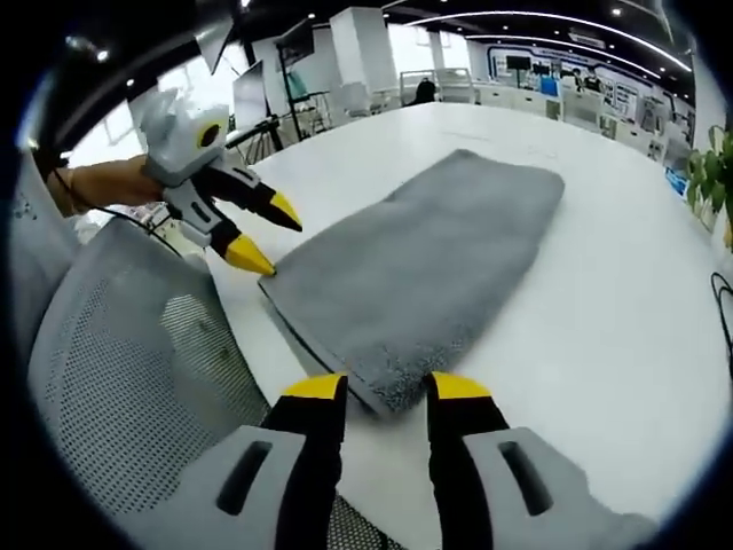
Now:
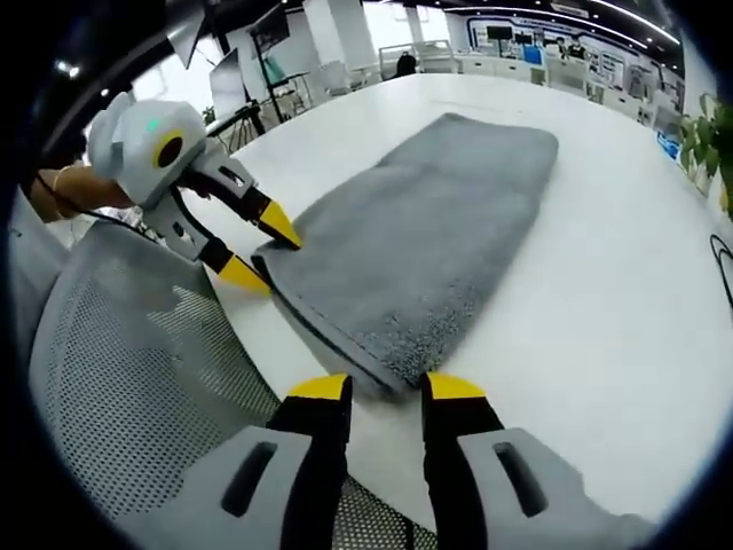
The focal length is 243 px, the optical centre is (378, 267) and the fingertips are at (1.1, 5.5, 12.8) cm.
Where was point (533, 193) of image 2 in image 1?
[534, 236]
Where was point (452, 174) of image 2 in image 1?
[458, 213]
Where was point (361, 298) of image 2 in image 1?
[356, 328]
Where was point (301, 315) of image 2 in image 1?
[300, 337]
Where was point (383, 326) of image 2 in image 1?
[374, 354]
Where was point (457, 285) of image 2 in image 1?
[447, 323]
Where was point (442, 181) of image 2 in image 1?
[448, 219]
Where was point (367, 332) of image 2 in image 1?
[358, 358]
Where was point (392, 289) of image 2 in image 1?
[386, 322]
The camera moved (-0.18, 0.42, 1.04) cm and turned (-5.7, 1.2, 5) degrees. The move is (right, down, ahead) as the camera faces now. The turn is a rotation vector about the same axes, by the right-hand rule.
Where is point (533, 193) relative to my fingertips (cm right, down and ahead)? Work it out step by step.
Match in image 1: (534, 236)
Lens distortion: too large to triangulate
Depth by eye: about 19.1 cm
Right of the camera: about 14.8 cm
Down from the camera: about -7.1 cm
Offset = (right, down, depth) - fingertips = (14.8, -7.1, 19.1) - (1.1, 5.5, 12.8) = (13.7, -12.6, 6.3) cm
Would closing now pinch that exact spot? no
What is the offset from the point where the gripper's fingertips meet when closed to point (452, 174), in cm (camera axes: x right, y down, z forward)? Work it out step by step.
Match in image 1: (458, 213)
Lens distortion: small
Corrected for the turn = (458, 213) rotated by (5.7, -1.2, -5) degrees = (448, 181)
Disparity in y = 181 - 174 = 7 px, too small to triangulate
Depth by eye: about 22.7 cm
Right of the camera: about 7.5 cm
Down from the camera: about -9.4 cm
Offset = (right, down, depth) - fingertips = (7.5, -9.4, 22.7) - (1.1, 5.5, 12.8) = (6.4, -14.9, 9.9) cm
Would closing now pinch that exact spot? no
